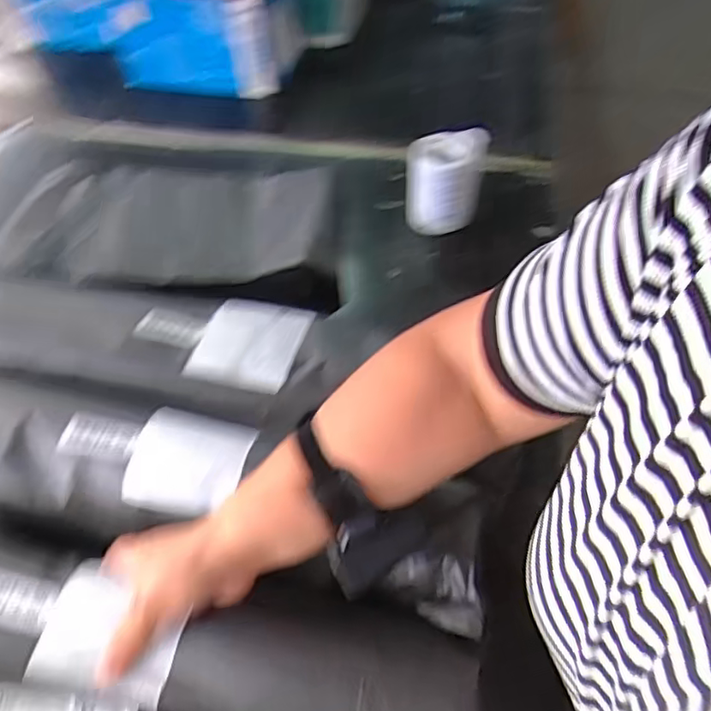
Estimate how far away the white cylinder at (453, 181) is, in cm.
77.6
